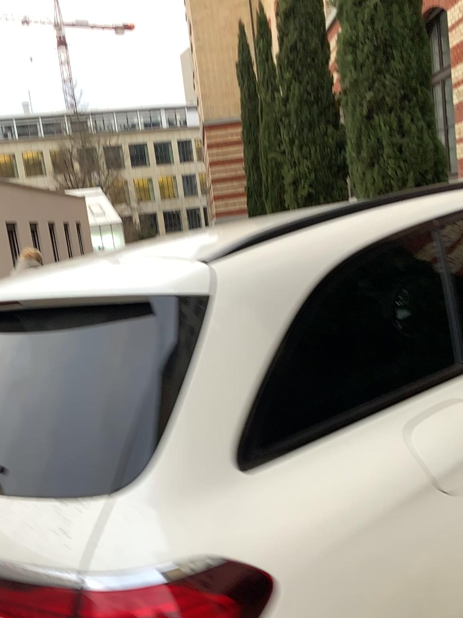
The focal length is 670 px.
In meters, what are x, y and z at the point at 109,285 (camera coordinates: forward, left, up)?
(1.33, 0.24, 0.05)

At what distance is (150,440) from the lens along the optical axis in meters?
1.10

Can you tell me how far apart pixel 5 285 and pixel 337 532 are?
878 millimetres

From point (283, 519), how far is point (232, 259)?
1.76ft

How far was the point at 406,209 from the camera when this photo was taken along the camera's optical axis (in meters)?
1.73

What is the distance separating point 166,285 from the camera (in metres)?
1.28

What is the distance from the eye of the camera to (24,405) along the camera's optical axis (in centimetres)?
126

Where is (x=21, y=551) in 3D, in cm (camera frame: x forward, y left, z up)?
(106, 34, -39)

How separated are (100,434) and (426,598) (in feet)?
2.12

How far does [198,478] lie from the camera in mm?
1087

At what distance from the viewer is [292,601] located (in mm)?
1028

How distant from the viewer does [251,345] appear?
1263mm

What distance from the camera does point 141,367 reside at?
120 centimetres

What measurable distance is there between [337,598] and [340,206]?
0.96 meters

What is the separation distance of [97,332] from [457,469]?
758 millimetres

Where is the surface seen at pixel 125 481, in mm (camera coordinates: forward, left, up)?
(1067, 170, -277)

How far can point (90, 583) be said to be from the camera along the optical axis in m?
0.99

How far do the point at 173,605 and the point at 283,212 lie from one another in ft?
3.61
